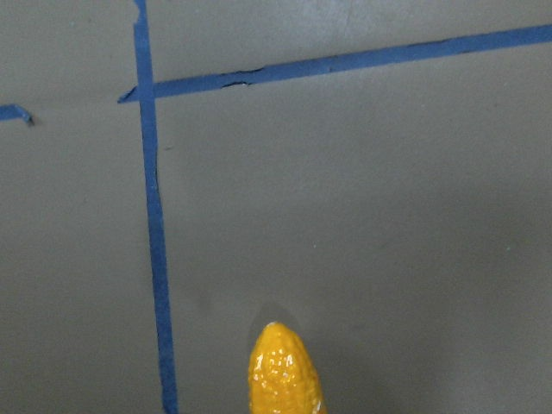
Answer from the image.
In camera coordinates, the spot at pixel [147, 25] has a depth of 25.2 cm.
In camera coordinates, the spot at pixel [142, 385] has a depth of 24.3 cm.
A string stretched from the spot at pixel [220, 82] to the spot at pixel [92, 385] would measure 20.3 cm.
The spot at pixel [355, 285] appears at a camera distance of 23.1 cm.
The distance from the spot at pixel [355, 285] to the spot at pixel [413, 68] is 13.0 cm.
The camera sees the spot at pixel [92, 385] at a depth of 24.7 cm.
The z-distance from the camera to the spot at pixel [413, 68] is 23.1 cm.
